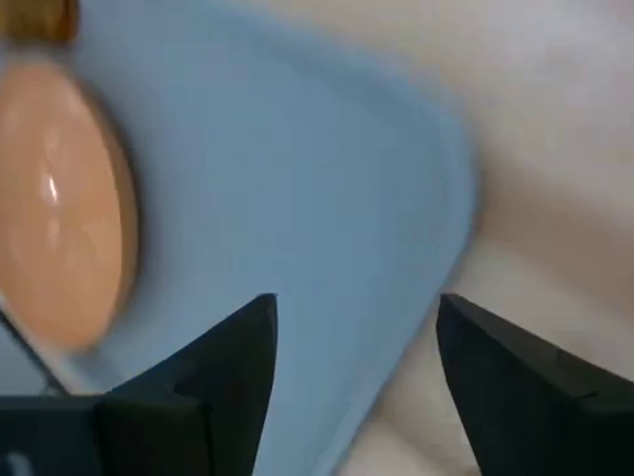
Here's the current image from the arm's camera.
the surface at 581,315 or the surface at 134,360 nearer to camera the surface at 581,315
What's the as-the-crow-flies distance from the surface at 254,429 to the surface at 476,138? 17.1 cm
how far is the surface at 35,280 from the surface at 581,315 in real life 46.9 cm
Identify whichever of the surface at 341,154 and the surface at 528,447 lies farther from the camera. the surface at 341,154
